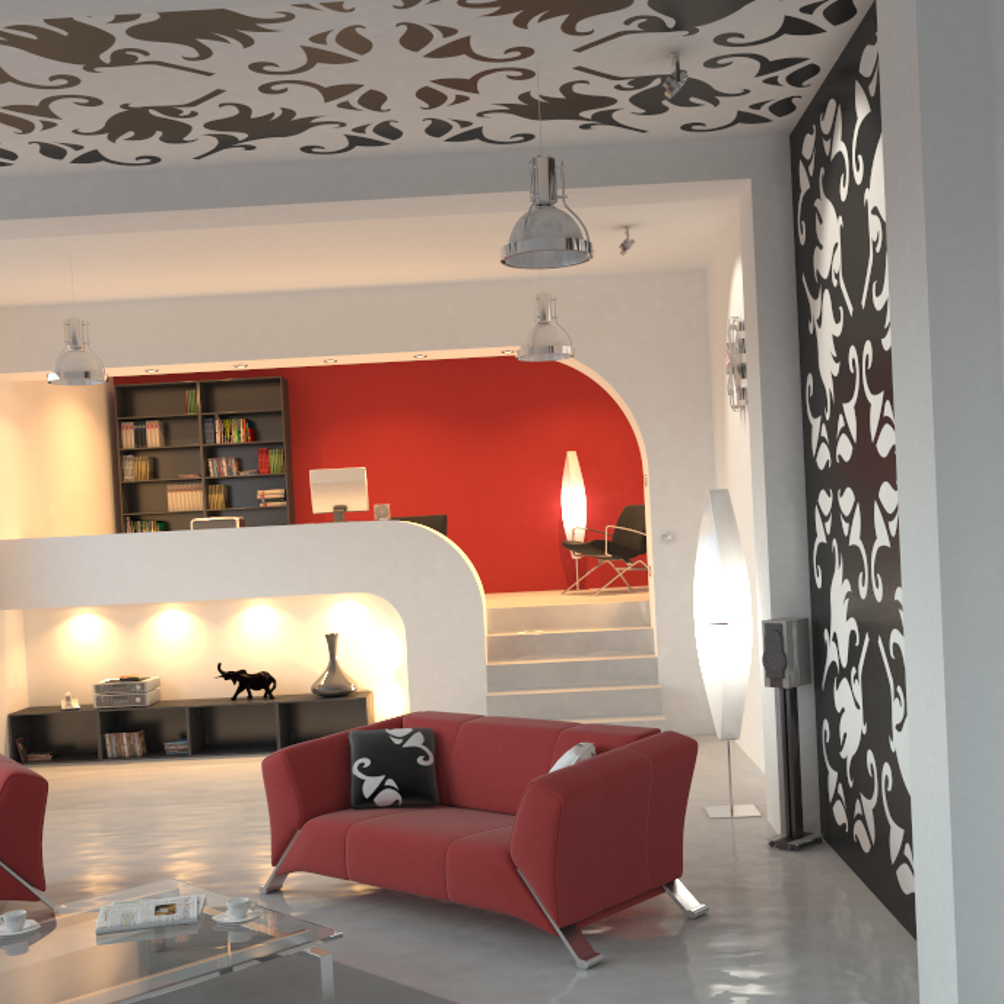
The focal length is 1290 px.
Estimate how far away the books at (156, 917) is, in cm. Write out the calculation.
Opposite edges: (97, 920), (203, 907)
True size ≈ 38.2 cm
Size in pixels = sqrt((203 - 97)^2 + (920 - 907)^2) = 107 px
Distance = focal length * true size / size in pixels = 1290 * 38.2 / 107 = 460.5 cm
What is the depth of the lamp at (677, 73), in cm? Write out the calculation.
Opposite edges: (677, 52), (670, 101)
True size ≈ 19.7 cm
Size in pixels = sqrt((677 - 670)^2 + (101 - 52)^2) = 49 px
Distance = focal length * true size / size in pixels = 1290 * 19.7 / 49 = 518.6 cm
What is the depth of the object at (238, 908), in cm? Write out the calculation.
Opposite edges: (213, 916), (260, 914)
True size ≈ 16.7 cm
Size in pixels = sqrt((260 - 213)^2 + (916 - 914)^2) = 47 px
Distance = focal length * true size / size in pixels = 1290 * 16.7 / 47 = 458.4 cm
